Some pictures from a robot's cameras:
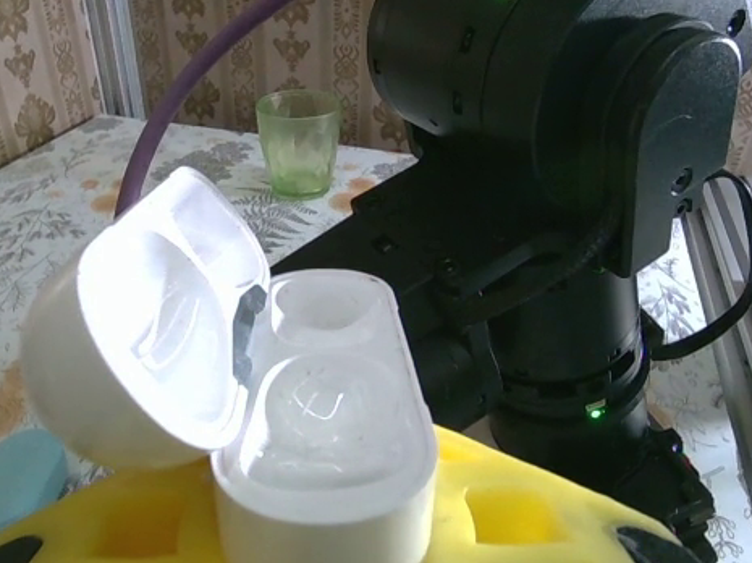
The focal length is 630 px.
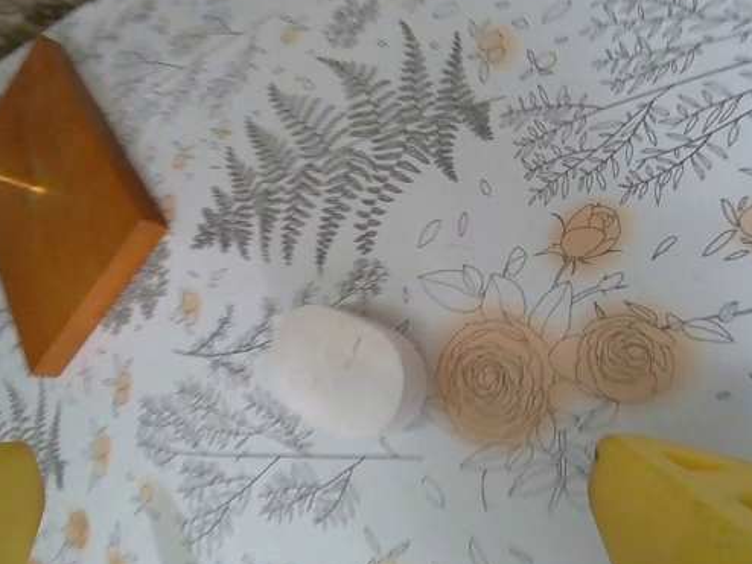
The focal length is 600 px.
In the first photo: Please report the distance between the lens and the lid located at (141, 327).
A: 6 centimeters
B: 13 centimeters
A

